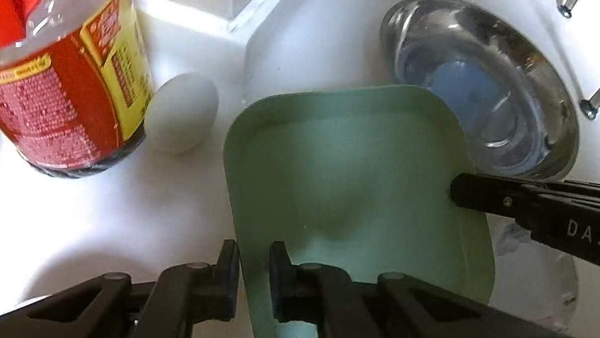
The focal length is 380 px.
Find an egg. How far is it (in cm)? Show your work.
Pixel: (182, 112)
Edge pixels: (168, 153), (195, 72)
Span in the image = √((195 − 168)² + (153 − 72)²) = 85 px
True span ≈ 5.6 cm
Distance = focal length × true span ÷ span in the image = 380 × 5.6 ÷ 85 = 25.0 cm
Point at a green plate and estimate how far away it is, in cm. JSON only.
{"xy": [346, 180], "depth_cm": 18.7}
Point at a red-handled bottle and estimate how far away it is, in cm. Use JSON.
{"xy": [38, 29], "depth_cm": 13.6}
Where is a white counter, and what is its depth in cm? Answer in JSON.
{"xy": [78, 221], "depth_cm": 22.6}
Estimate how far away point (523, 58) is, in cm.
30.5
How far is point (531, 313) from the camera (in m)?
0.203
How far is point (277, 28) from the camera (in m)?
0.290
